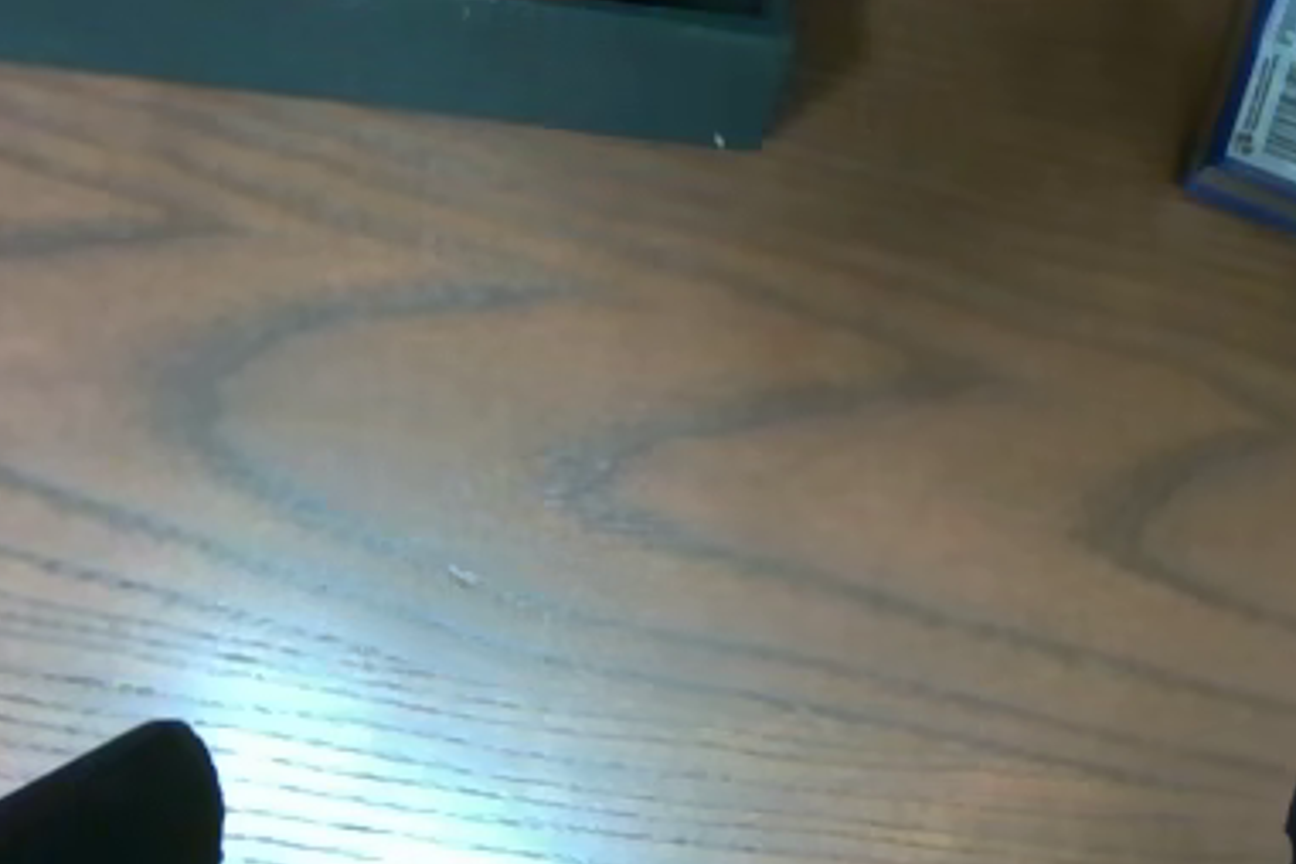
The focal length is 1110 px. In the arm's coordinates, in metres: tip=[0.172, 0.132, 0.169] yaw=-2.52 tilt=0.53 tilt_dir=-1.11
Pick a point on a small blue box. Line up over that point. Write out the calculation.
Small blue box: pixel (1280, 158)
Where the gripper would land: (682, 618)
Error right in the image ≈ 0.145 m
Error up in the image ≈ 0.115 m
Image right, in the arm's axes = (cos(yaw), sin(yaw)) = (cos(-2.52), sin(-2.52)) = (-0.813, -0.582)
Image up, in the arm's axes = (-sin(yaw), cos(yaw)) = (0.582, -0.813)
Move = error right × image right + error up × image up = 0.145 × (-0.813, -0.582) + 0.115 × (0.582, -0.813) = (-0.051, -0.178) m
Target = tip + move = (0.172, 0.132) + (-0.051, -0.178) = (0.121, -0.046) m
Distance to move = √((-0.051)² + (-0.178)²) = 0.185 m
Lined up before moving (within 0.02 m)? 0.185 ≥ 0.02, so no
